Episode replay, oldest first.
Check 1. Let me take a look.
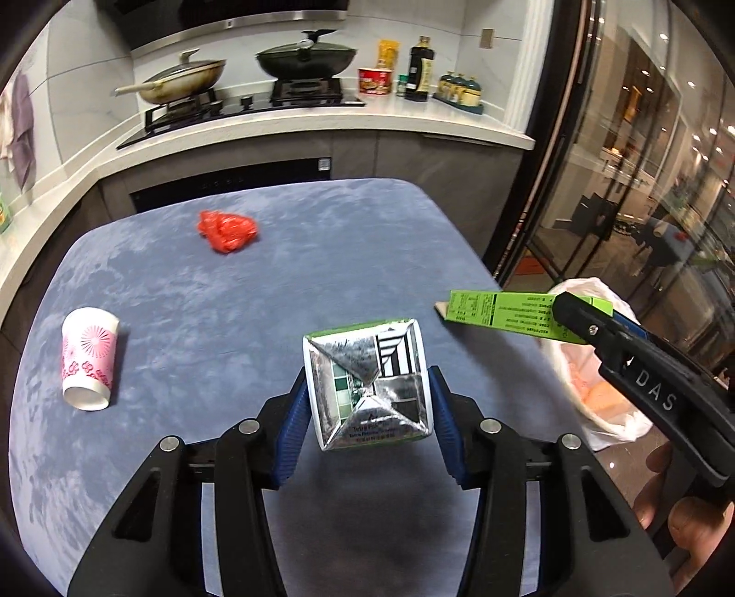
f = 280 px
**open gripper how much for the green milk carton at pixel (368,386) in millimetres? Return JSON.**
{"result_mm": 44}

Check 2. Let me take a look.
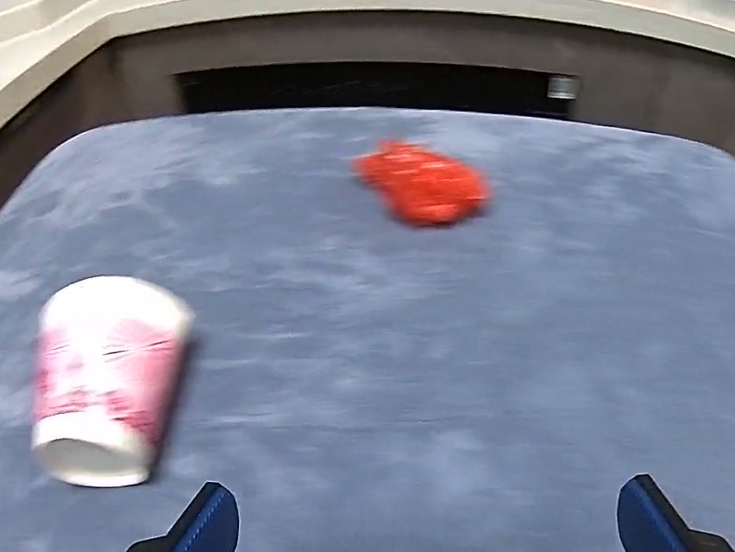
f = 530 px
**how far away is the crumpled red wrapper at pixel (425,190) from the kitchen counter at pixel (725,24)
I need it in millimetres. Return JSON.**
{"result_mm": 591}

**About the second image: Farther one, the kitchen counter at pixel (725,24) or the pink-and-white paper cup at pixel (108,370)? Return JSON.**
{"result": "kitchen counter"}

